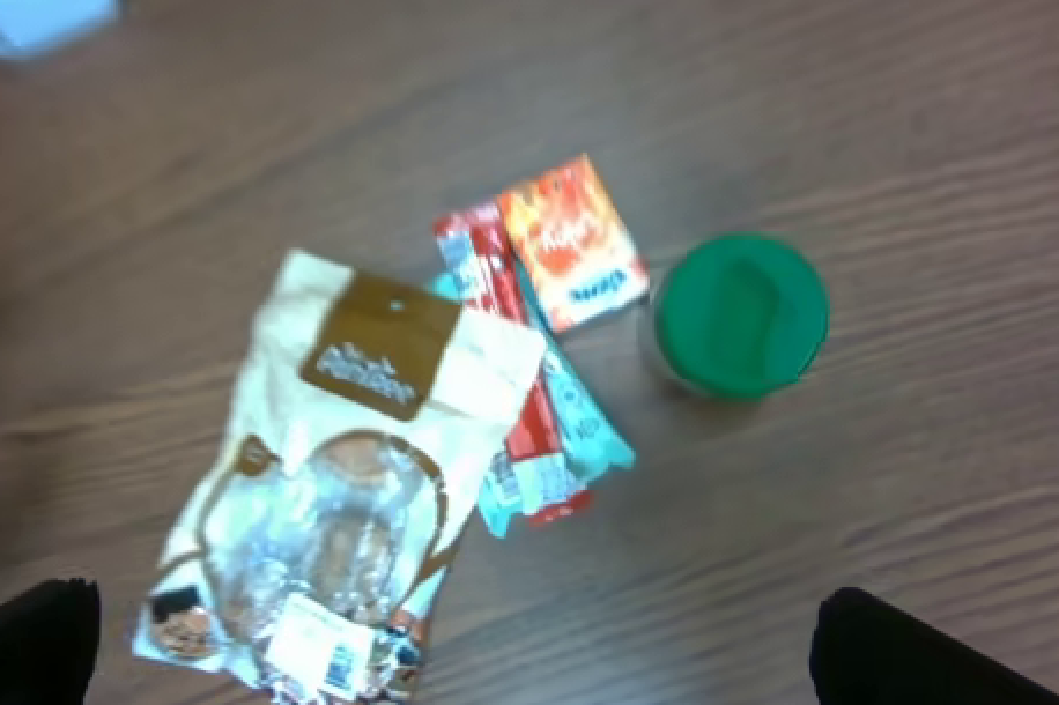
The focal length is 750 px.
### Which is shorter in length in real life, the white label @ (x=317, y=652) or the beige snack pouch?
the white label

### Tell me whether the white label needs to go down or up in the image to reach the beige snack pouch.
up

